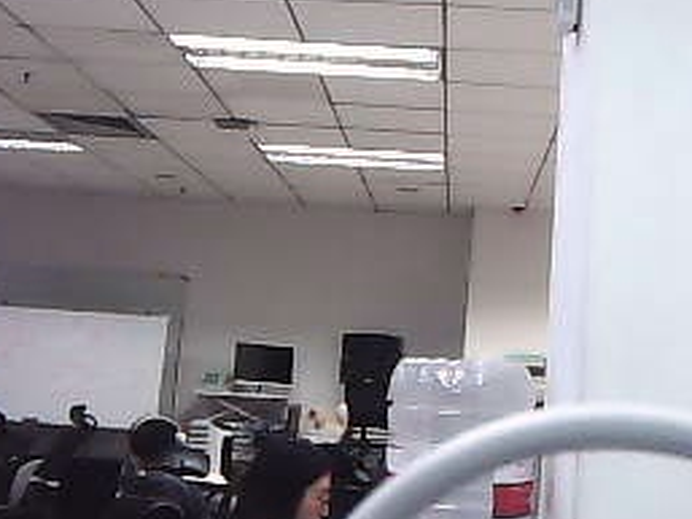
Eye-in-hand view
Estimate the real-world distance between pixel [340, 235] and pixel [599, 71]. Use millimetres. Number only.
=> 3768
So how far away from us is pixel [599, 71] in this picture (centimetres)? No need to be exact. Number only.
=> 183
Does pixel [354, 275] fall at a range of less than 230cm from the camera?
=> No.
